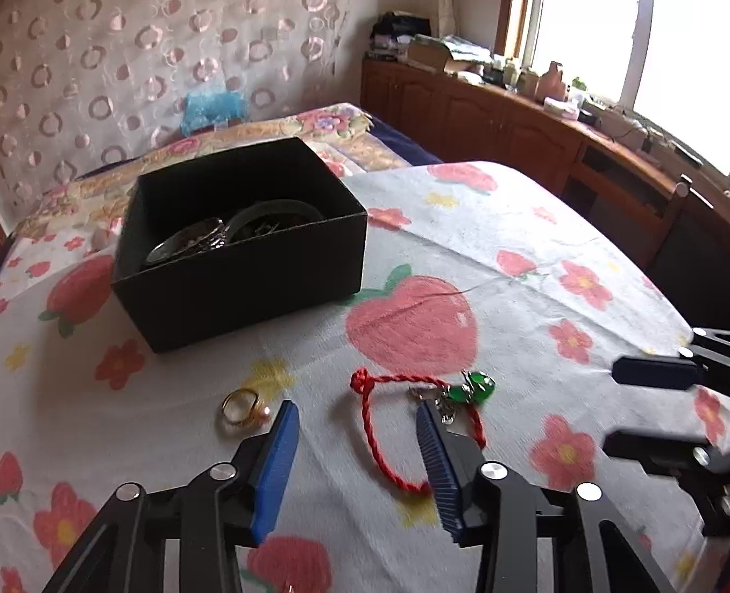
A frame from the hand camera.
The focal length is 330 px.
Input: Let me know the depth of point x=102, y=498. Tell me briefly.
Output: In this image, the depth of point x=102, y=498 is roughly 0.095 m.
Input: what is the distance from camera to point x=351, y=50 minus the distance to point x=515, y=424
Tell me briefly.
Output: Taking point x=515, y=424 as the reference, point x=351, y=50 is farther away by 1.525 m.
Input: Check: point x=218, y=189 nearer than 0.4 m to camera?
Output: yes
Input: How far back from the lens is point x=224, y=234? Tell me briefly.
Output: From the viewpoint of this photo, point x=224, y=234 is 0.179 m away.
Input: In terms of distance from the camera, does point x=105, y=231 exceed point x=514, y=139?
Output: no
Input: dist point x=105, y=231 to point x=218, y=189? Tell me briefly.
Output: The actual distance between point x=105, y=231 and point x=218, y=189 is close to 0.687 m.
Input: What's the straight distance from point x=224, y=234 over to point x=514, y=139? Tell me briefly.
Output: The segment joining point x=224, y=234 and point x=514, y=139 has a length of 1.371 m.
